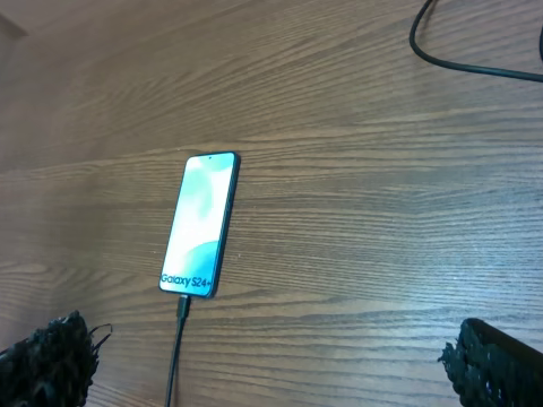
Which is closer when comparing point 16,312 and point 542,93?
point 542,93

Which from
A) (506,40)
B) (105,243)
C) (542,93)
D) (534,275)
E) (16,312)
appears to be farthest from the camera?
(16,312)

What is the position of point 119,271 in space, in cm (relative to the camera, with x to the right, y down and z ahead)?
(-18.6, 8.4, 45.3)

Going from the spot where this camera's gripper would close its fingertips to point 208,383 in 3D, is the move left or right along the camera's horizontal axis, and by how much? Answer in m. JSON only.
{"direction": "left", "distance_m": 0.060}

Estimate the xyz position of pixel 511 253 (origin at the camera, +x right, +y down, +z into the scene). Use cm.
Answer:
(16.9, 3.5, 25.2)

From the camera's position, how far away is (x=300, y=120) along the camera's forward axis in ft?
1.26

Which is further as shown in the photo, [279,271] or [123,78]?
[123,78]

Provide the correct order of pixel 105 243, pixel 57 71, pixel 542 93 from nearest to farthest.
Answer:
pixel 542 93, pixel 105 243, pixel 57 71

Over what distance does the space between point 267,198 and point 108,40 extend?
1.676 ft

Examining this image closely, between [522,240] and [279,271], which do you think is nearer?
[522,240]

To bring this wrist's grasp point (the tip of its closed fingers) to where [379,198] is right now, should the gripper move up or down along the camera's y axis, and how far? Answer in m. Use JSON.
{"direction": "up", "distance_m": 0.039}

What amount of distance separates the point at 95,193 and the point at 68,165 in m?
0.11

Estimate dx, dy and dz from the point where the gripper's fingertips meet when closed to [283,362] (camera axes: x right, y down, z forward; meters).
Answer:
(0.008, 0.101, 0.216)

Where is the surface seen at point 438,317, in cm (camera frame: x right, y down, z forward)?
(12.2, 8.3, 26.3)

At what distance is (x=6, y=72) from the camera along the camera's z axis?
2.918 feet

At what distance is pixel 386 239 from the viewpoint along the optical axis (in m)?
0.30

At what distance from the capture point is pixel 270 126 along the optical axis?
0.40 m

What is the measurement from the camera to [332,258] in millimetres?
319

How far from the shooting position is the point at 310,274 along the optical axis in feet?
1.06

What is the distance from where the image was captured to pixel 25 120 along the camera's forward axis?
0.74 m

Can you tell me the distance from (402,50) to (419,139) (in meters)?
0.10

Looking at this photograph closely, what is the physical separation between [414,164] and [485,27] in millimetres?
139

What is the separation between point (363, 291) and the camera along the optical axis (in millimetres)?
296

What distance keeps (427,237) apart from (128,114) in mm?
461

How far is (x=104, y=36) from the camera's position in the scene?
683mm

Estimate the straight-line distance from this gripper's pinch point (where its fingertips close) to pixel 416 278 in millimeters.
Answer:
215

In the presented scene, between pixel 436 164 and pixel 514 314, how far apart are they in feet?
0.41
